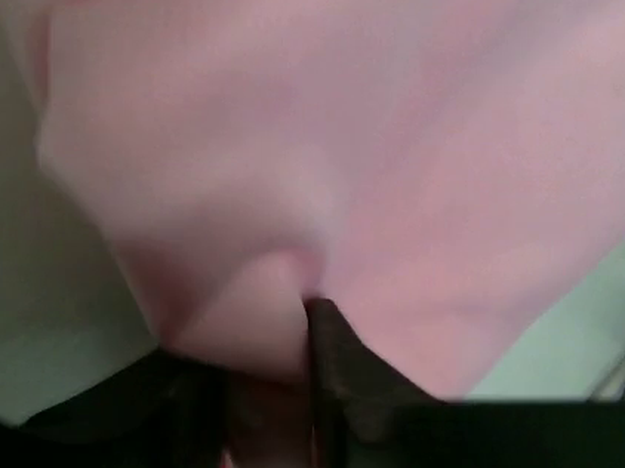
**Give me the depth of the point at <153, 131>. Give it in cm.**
9.1 centimeters

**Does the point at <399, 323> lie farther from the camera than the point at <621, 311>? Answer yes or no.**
No

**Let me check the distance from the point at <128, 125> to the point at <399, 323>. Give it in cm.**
11.1 centimeters

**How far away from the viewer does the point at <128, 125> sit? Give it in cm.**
8.9 centimeters

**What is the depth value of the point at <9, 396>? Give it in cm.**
11.9 centimeters

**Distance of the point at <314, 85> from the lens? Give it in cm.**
11.0 centimeters

